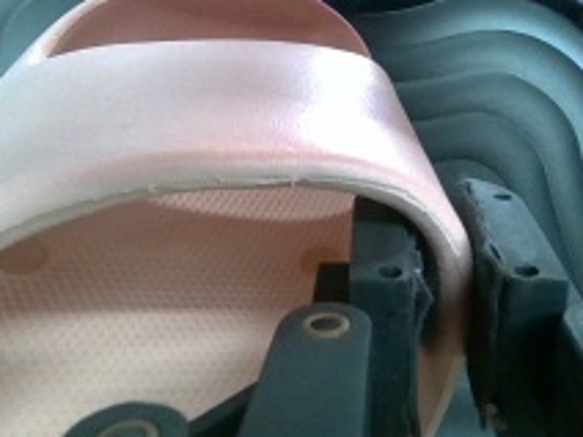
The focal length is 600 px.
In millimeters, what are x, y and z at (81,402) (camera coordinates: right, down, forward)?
(-42, 37, 129)

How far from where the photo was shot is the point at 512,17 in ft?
0.807

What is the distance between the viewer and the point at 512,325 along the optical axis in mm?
77

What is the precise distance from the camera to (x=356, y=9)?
231 millimetres

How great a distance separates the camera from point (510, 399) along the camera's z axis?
80mm

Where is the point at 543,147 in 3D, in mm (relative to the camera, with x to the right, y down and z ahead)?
(98, -28, 222)

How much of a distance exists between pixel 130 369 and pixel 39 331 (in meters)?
0.023

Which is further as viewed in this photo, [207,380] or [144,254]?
[144,254]

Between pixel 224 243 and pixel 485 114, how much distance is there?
117mm

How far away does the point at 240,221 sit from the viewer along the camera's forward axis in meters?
0.178

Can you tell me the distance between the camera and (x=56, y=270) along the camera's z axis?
0.157m

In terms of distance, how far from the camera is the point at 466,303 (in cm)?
9.1

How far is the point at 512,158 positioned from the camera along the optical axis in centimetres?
21.8

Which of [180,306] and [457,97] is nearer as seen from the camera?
[180,306]

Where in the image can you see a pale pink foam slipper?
[147,185]

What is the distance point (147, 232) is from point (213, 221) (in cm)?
1.8

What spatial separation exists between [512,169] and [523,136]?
0.055ft

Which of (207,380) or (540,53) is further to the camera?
(540,53)
